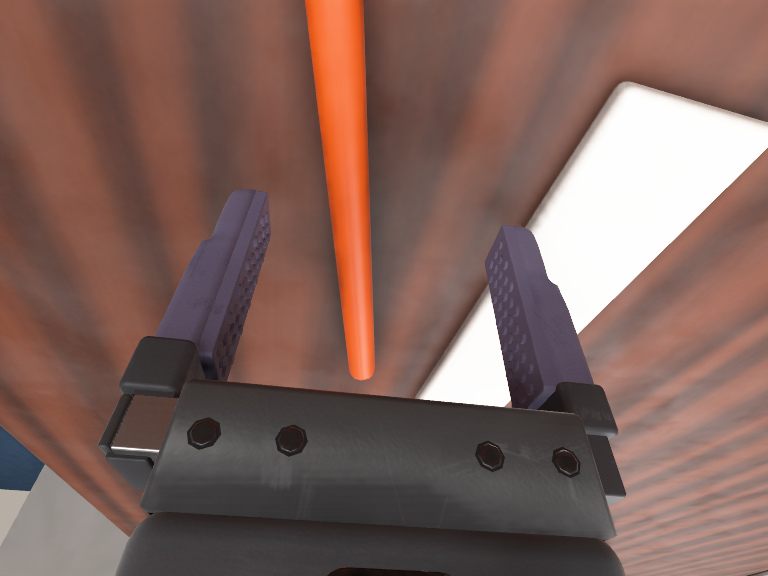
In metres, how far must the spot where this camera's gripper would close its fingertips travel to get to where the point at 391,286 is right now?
0.048

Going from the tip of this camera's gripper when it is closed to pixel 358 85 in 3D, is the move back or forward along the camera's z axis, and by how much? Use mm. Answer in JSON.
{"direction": "back", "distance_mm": 26}

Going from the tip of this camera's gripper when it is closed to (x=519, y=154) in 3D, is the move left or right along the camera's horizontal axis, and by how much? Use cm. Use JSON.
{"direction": "right", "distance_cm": 4.2}

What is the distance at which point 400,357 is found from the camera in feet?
0.702

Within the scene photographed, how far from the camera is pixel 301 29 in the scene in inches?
4.10

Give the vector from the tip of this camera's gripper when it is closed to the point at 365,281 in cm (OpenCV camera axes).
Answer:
(-0.7, 1.6, 2.6)

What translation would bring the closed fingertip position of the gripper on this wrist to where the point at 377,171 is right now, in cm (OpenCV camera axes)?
(-0.2, -1.9, 0.5)

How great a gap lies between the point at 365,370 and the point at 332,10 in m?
0.148

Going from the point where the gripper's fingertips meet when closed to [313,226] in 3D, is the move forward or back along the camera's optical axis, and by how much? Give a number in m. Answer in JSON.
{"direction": "forward", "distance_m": 0.022}

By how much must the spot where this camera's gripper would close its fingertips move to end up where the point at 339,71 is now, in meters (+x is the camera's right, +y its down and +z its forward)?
(-0.011, -0.033, -0.030)

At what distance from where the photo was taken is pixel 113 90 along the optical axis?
0.116 meters

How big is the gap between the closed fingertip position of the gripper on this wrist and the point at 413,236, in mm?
27

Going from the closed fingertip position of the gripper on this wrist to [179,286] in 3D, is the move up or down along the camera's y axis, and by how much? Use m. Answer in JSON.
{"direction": "down", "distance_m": 0.018}

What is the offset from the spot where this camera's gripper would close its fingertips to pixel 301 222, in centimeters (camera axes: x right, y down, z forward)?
(-3.0, -0.5, 2.0)

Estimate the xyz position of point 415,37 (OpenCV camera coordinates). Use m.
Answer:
(0.008, -0.063, 0.105)

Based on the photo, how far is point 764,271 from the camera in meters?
0.165

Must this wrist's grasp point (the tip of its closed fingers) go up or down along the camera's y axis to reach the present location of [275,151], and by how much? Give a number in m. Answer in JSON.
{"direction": "up", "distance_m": 0.024}

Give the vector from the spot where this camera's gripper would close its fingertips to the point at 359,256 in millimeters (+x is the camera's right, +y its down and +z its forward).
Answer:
(-9, 7, 15)
